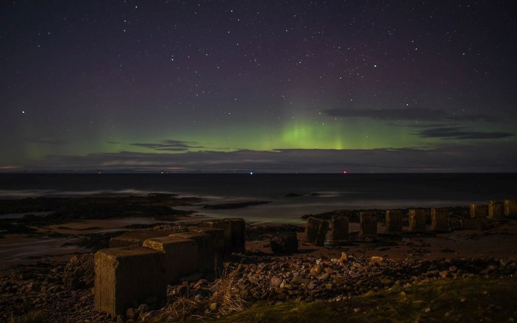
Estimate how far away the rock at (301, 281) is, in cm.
750.4
